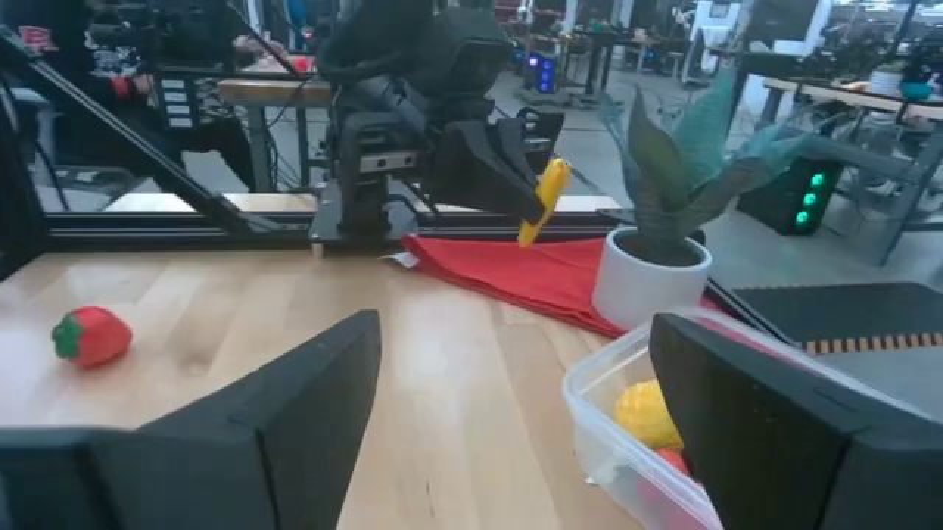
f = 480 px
Question: To get my fingers lined up with the red strawberry at pixel x=90, y=333, which way and how far do I move sideways?
A) right 11.6 inches
B) left 11.6 inches
Answer: B

Question: Robot, how far forward along the approach axis is the red strawberry at pixel x=90, y=333 from your fingertips?
A) 4.1 inches
B) 8.5 inches
Answer: B

